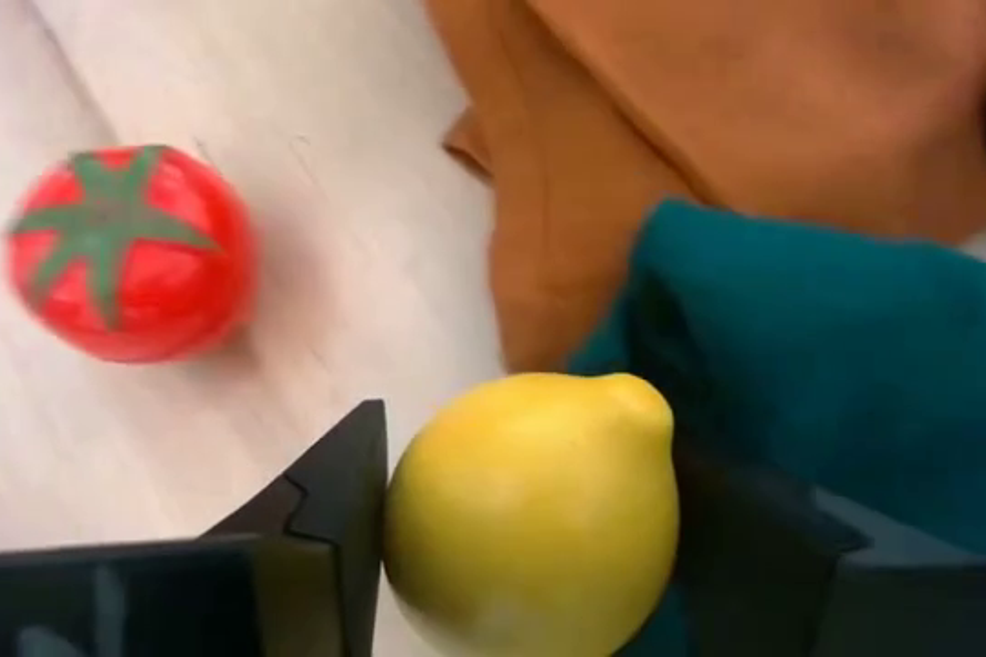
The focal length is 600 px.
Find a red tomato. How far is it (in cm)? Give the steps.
Pixel: (128, 250)
Endpoints: (131, 146), (131, 362)
Apparent size = 362 - 146 = 216 px
Physical size ≈ 5.0 cm
Depth = focal length * physical size / apparent size = 600 * 5.0 / 216 = 13.9 cm
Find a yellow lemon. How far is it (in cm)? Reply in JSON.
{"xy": [532, 515], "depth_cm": 7.7}
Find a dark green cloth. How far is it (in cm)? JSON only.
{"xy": [831, 329], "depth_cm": 9.2}
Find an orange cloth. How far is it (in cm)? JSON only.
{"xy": [703, 128], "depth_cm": 11.4}
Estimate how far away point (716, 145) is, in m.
0.114
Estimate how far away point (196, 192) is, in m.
0.136
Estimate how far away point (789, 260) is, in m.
0.094
